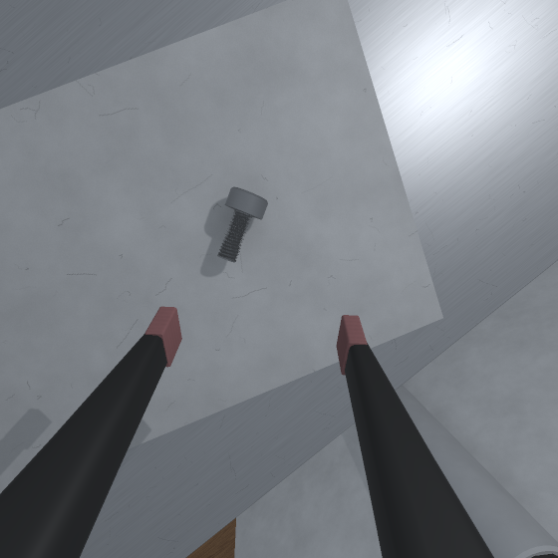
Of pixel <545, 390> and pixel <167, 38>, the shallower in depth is pixel <167, 38>.
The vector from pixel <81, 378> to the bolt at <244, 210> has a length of 19.9 cm.
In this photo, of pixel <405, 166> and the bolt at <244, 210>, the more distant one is pixel <405, 166>.
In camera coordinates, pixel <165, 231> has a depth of 24.9 cm.
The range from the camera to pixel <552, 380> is 50.9 cm.
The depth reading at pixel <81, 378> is 26.1 cm.
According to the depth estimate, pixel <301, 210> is 25.6 cm from the camera.
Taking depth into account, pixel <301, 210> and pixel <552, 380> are 54.9 cm apart.
